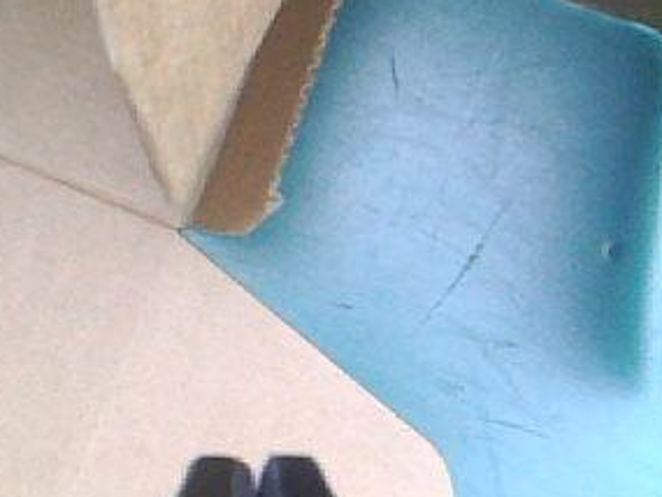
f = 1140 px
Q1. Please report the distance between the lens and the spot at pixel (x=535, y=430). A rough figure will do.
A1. 318 millimeters

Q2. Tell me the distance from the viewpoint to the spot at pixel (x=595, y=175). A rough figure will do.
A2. 320 millimeters

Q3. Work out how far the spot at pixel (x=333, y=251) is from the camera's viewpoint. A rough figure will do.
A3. 319 millimeters

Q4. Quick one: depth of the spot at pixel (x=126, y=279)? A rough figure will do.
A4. 317 millimeters

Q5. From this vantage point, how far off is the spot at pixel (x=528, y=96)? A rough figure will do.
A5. 321 millimeters

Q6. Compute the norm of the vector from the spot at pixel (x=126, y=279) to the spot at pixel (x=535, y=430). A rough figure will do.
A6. 119 millimeters

